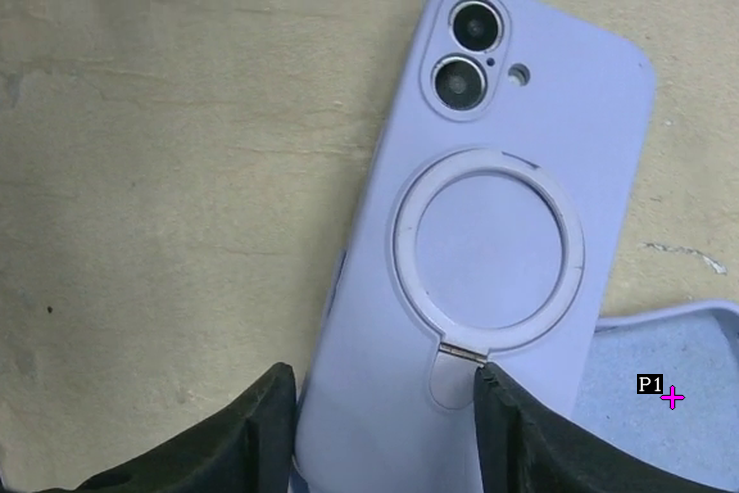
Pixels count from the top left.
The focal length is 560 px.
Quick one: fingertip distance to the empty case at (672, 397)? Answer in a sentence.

The empty case at (672, 397) sits 95 mm from the gripper's fingertips.

